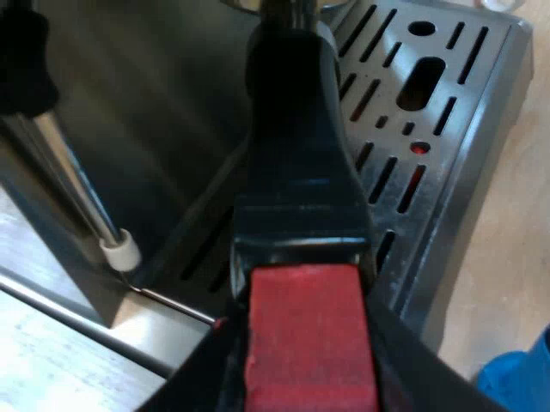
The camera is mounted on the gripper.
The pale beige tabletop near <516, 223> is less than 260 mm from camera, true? No
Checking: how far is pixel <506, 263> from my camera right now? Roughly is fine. 306 mm
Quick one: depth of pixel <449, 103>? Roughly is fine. 313 mm
